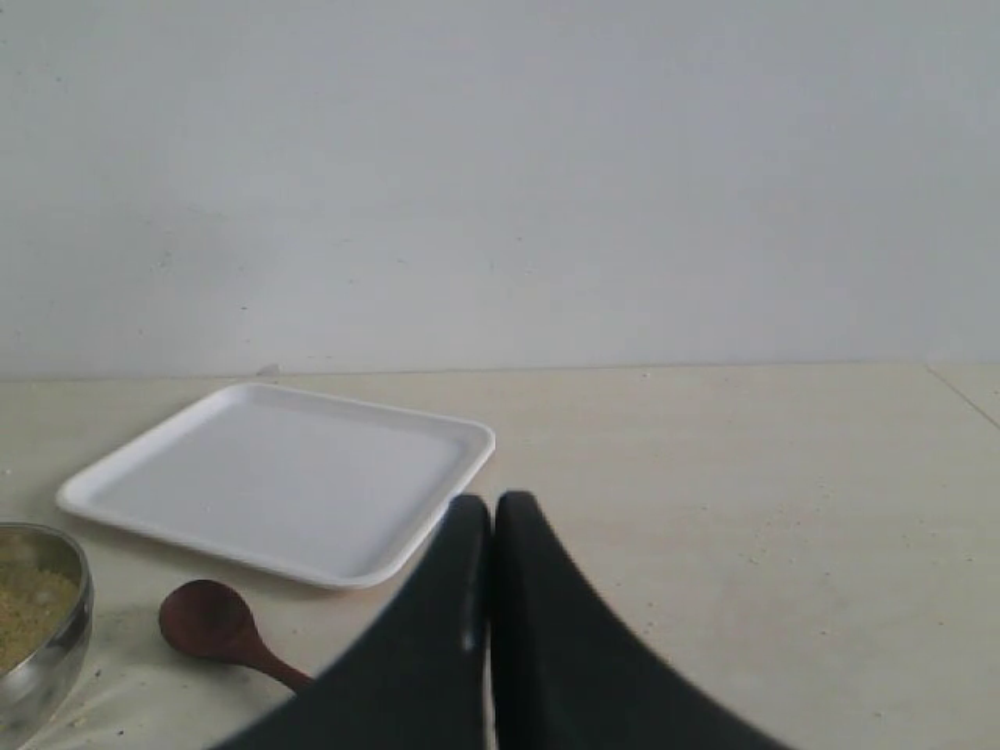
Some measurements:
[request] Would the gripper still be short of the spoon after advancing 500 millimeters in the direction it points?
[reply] no
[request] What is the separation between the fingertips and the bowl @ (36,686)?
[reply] around 305 millimeters
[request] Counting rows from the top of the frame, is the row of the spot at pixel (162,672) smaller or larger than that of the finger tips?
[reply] larger
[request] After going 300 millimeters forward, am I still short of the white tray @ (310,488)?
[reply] yes
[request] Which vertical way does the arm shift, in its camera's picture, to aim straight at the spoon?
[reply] down
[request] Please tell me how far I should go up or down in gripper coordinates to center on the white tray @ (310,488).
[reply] down: 209 millimeters
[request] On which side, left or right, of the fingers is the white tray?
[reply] left
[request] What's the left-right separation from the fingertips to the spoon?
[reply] left: 148 millimeters
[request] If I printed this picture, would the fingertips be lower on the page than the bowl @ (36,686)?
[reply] no
